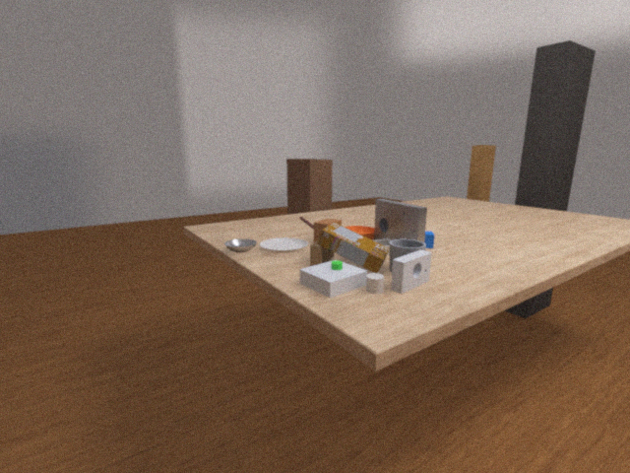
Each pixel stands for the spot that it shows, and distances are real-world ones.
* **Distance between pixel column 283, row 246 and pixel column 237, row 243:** 13 centimetres
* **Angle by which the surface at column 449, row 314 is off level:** 1 deg
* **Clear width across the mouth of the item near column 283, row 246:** 13 centimetres
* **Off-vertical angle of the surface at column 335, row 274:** 88 deg
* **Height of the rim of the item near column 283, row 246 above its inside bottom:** 1 centimetre
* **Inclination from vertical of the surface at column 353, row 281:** 1 deg
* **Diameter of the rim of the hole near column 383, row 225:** 4 centimetres
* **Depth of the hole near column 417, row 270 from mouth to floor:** 1 centimetre
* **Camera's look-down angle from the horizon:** 14 deg
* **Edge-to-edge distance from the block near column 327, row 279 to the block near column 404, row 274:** 5 centimetres
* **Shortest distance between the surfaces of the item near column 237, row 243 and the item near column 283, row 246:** 1 centimetre
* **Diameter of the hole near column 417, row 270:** 3 centimetres
